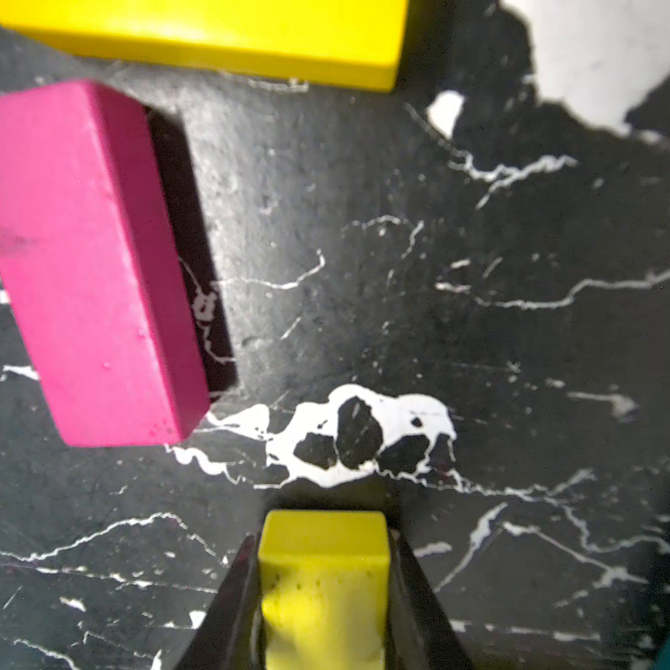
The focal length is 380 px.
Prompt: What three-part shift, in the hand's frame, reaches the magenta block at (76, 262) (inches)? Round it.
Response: 2 to the left; 3 up; 0 forward

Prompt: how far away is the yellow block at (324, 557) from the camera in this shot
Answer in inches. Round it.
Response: 3

